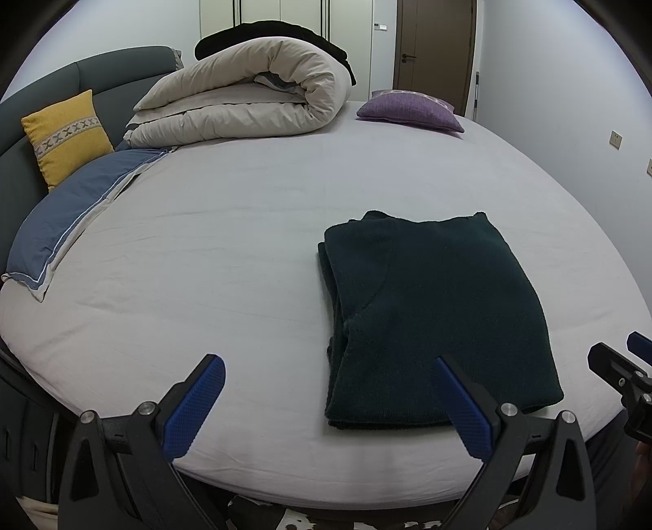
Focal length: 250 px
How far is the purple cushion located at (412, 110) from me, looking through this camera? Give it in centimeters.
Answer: 73.7
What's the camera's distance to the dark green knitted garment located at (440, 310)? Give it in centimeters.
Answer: 23.5
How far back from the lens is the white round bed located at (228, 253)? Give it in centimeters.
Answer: 31.2
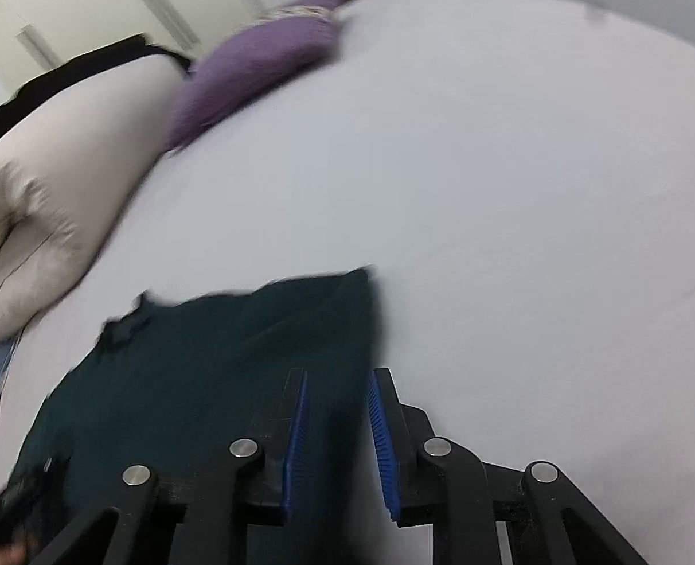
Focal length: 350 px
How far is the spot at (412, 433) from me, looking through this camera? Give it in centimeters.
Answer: 8.7
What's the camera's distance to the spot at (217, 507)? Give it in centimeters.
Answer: 5.8
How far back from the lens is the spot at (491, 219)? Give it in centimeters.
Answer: 17.2
